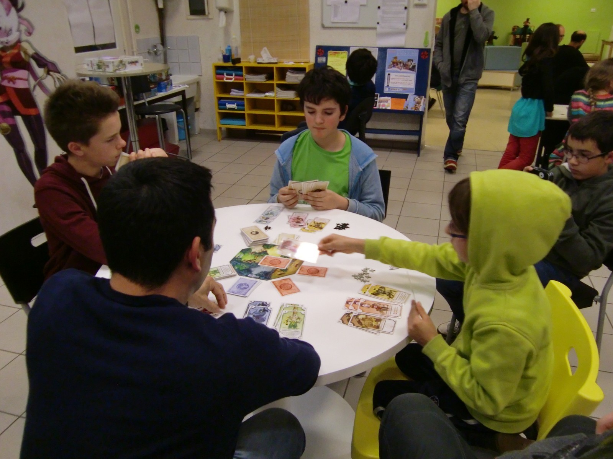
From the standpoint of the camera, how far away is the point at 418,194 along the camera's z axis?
431 centimetres

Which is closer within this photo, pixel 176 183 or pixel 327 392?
pixel 176 183

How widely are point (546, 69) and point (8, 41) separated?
14.4 ft

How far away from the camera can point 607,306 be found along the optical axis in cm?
268

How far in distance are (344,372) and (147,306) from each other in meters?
0.53

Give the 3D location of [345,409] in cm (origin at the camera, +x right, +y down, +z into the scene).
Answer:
(16, 71, 172)

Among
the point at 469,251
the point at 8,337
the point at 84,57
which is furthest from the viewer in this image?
the point at 84,57

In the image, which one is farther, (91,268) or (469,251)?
(91,268)

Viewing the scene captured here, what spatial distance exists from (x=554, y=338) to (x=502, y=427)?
0.35 m

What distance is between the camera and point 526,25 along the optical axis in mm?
11688

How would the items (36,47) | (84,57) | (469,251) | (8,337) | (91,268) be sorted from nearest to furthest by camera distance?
(469,251), (91,268), (8,337), (36,47), (84,57)

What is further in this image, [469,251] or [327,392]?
[327,392]

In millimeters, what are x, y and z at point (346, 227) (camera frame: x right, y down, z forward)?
(167, -10, 1832)

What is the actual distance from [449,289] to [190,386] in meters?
1.40

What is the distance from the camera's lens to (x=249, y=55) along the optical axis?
5.89 meters

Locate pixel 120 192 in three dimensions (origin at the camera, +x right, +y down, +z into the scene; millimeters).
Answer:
(-357, -70, 833)

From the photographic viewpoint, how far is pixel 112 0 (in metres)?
5.01

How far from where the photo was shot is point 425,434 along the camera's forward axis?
1032 millimetres

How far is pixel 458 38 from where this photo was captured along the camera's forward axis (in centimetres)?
464

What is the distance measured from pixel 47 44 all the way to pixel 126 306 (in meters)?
3.64

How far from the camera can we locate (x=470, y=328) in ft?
3.84

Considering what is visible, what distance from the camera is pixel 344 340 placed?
1.19m

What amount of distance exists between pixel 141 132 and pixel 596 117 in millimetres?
4305
